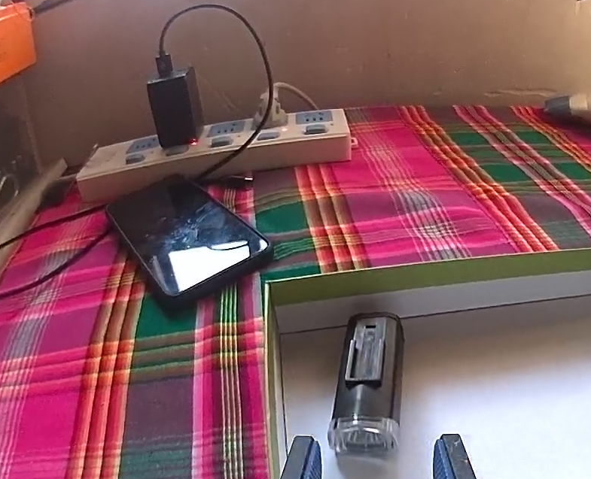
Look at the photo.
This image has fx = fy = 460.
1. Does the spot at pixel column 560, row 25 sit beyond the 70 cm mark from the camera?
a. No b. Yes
a
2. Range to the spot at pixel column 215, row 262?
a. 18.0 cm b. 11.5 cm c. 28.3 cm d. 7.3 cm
c
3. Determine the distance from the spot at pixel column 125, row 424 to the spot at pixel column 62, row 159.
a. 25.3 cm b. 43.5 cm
b
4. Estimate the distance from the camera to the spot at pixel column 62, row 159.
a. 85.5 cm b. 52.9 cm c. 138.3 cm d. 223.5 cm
b
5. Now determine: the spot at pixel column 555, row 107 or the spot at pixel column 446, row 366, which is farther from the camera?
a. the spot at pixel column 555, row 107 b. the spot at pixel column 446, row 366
a
